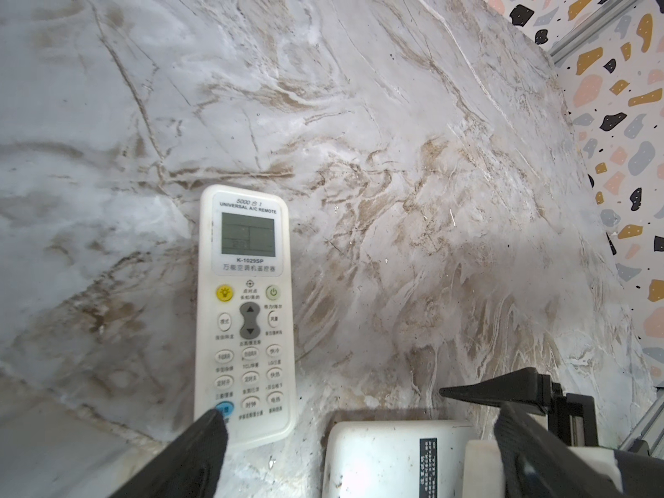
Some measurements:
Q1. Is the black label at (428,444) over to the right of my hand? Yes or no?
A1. Yes.

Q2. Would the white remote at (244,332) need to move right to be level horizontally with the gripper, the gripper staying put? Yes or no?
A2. Yes.

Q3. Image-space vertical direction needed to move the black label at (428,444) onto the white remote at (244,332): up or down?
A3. Up.

